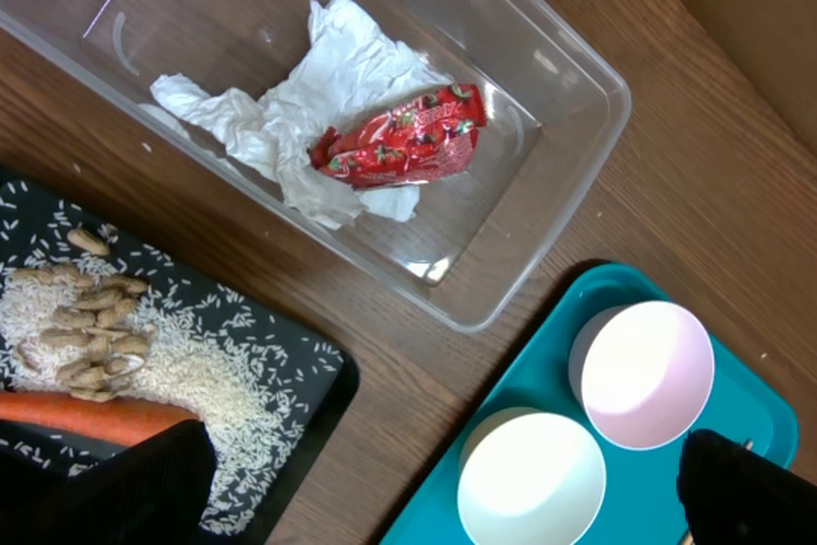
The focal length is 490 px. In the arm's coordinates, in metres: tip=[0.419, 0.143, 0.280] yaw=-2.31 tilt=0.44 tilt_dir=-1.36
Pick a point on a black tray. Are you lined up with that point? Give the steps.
Black tray: at (11, 477)
Going straight down, the gripper lands at: (347, 282)
Error right in the image: about -0.221 m
Error up in the image: about -0.126 m
Image right, in the arm's axes = (cos(yaw), sin(yaw)) = (cos(-2.31), sin(-2.31)) = (-0.674, -0.739)
Image up, in the arm's axes = (-sin(yaw), cos(yaw)) = (0.739, -0.674)
Move = error right * image right + error up * image up = -0.221 * (-0.674, -0.739) + (-0.126) * (0.739, -0.674) = (0.056, 0.248) m
Goal = tip + move = (0.419, 0.143) + (0.056, 0.248) = (0.475, 0.391) m
Length of the move = sqrt(0.056^2 + 0.248^2) = 0.254 m
Lined up (within 0.02 m)? 0.254 >= 0.02, so no
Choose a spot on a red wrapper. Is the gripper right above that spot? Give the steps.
Red wrapper: at (410, 146)
Going straight down, the gripper lands at: (347, 282)
Error right in the image: about 0.037 m
Error up in the image: about 0.092 m
Image right, in the arm's axes = (cos(yaw), sin(yaw)) = (cos(-2.31), sin(-2.31)) = (-0.674, -0.739)
Image up, in the arm's axes = (-sin(yaw), cos(yaw)) = (0.739, -0.674)
Move = error right * image right + error up * image up = 0.037 * (-0.674, -0.739) + 0.092 * (0.739, -0.674) = (0.043, -0.089) m
Goal = tip + move = (0.419, 0.143) + (0.043, -0.089) = (0.462, 0.054) m
Length of the move = sqrt(0.043^2 + (-0.089)^2) = 0.099 m
Lined up (within 0.02 m)? 0.099 >= 0.02, so no
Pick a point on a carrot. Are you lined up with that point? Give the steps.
Carrot: at (121, 421)
Going straight down, the gripper lands at: (347, 282)
Error right in the image: about -0.149 m
Error up in the image: about -0.087 m
Image right, in the arm's axes = (cos(yaw), sin(yaw)) = (cos(-2.31), sin(-2.31)) = (-0.674, -0.739)
Image up, in the arm's axes = (-sin(yaw), cos(yaw)) = (0.739, -0.674)
Move = error right * image right + error up * image up = -0.149 * (-0.674, -0.739) + (-0.087) * (0.739, -0.674) = (0.036, 0.169) m
Goal = tip + move = (0.419, 0.143) + (0.036, 0.169) = (0.455, 0.312) m
Length of the move = sqrt(0.036^2 + 0.169^2) = 0.173 m
Lined up (within 0.02 m)? 0.173 >= 0.02, so no
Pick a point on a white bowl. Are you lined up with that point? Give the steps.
White bowl: at (643, 358)
Going straight down, the gripper lands at: (347, 282)
Error right in the image: about 0.245 m
Error up in the image: about -0.069 m
Image right, in the arm's axes = (cos(yaw), sin(yaw)) = (cos(-2.31), sin(-2.31)) = (-0.674, -0.739)
Image up, in the arm's axes = (-sin(yaw), cos(yaw)) = (0.739, -0.674)
Move = error right * image right + error up * image up = 0.245 * (-0.674, -0.739) + (-0.069) * (0.739, -0.674) = (-0.216, -0.135) m
Goal = tip + move = (0.419, 0.143) + (-0.216, -0.135) = (0.203, 0.008) m
Length of the move = sqrt((-0.216)^2 + (-0.135)^2) = 0.255 m
Lined up (within 0.02 m)? 0.255 >= 0.02, so no
